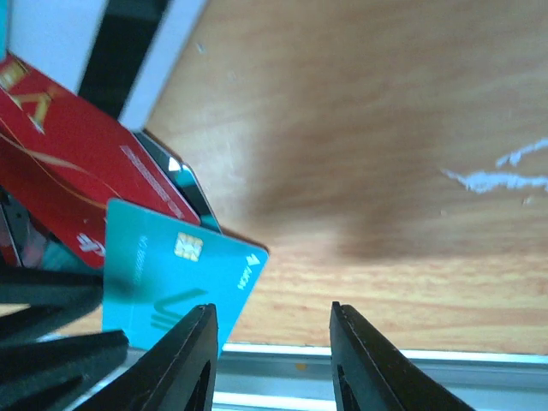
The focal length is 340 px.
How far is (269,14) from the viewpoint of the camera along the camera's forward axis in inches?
2.86

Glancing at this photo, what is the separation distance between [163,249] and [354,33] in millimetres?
88

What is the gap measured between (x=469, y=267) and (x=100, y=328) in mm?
156

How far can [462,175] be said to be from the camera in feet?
0.28

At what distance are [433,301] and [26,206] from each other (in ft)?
0.47

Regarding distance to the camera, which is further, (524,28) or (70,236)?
(70,236)

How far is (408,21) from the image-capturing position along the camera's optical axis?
69mm

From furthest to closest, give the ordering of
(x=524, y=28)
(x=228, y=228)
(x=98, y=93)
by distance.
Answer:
(x=228, y=228) → (x=98, y=93) → (x=524, y=28)

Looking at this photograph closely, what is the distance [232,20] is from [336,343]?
0.278 ft

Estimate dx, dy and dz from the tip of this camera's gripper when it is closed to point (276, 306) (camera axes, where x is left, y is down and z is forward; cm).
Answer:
(-0.1, 0.5, 3.1)

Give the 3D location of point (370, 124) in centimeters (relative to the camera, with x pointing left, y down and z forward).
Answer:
(-2.4, -1.9, 8.2)

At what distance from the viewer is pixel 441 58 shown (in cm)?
7.2

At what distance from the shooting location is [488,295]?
0.349ft

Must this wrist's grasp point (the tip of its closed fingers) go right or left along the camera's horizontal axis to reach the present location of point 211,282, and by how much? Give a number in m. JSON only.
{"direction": "left", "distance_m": 0.023}

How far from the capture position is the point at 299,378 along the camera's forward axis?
0.16 meters

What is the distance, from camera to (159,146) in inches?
3.72

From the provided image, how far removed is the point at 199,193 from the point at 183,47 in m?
0.04

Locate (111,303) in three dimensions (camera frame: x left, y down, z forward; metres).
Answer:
(0.066, 0.042, 0.139)

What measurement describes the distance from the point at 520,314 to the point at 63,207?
155 mm

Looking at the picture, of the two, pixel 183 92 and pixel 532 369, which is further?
pixel 532 369

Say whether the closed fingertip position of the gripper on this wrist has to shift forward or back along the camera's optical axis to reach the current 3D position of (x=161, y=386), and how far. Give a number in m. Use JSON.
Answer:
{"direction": "back", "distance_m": 0.039}

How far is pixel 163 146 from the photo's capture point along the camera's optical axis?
3.76 inches

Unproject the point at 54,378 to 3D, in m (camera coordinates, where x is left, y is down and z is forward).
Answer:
(0.062, 0.051, 0.096)

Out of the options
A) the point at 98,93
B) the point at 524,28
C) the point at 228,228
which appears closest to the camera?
the point at 524,28

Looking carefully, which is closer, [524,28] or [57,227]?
[524,28]

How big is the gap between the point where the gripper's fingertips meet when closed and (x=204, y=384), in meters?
0.02

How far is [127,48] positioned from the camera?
7.9 centimetres
